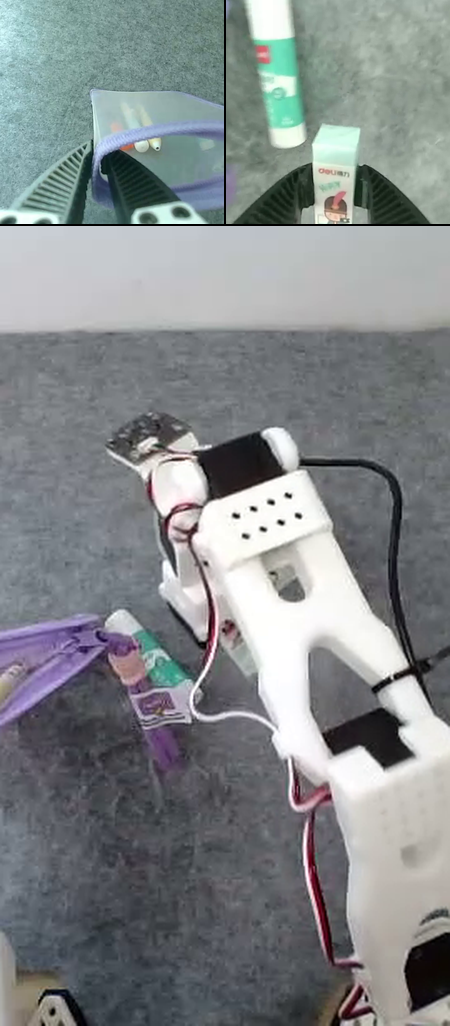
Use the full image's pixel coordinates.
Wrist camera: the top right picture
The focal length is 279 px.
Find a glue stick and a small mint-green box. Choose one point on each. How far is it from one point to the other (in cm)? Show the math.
Glue stick: at (277, 91), depth ≈ 14.8 cm
Small mint-green box: at (334, 212), depth ≈ 13.1 cm
Offset across the image ≈ 6.7 cm
Depth offset = 14.8 - 13.1 = 1.7 cm
Straight-line distance = sqrt(offset across the image^2 + depth offset^2) = sqrt(6.7^2 + 1.7^2) = 6.9 cm
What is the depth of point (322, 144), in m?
0.117
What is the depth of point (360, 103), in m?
0.169
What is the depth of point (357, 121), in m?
0.174
